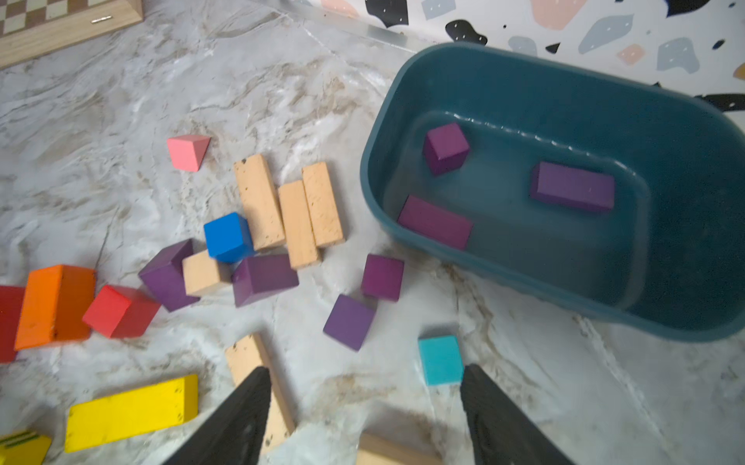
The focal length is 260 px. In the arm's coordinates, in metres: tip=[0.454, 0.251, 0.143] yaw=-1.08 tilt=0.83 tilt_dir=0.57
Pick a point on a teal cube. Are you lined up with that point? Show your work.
Teal cube: pixel (440, 360)
Going straight down, the gripper lands at: (381, 357)
Error right in the image: about 0.045 m
Error up in the image: about -0.001 m
Image right, in the arm's axes = (cos(yaw), sin(yaw)) = (cos(-1.08), sin(-1.08)) = (0.471, -0.882)
Image up, in the arm's axes = (-sin(yaw), cos(yaw)) = (0.882, 0.471)
Move = error right * image right + error up * image up = 0.045 * (0.471, -0.882) + (-0.001) * (0.882, 0.471) = (0.020, -0.040) m
New position = tip + move = (0.454, 0.251) + (0.020, -0.040) = (0.474, 0.211) m
Length of the move = sqrt(0.020^2 + (-0.040)^2) = 0.045 m
Lined up (within 0.02 m)? 0.045 >= 0.02, so no
